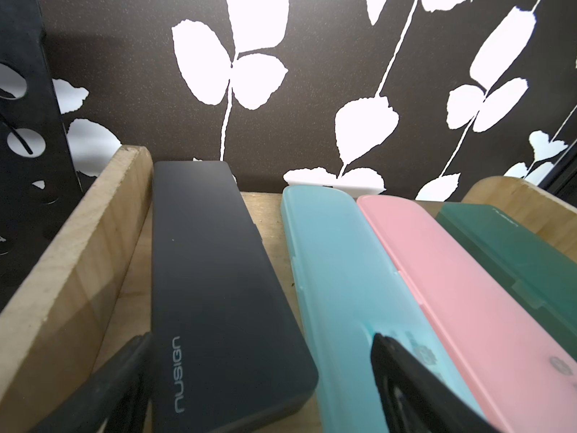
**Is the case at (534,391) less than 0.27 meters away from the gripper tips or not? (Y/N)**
Y

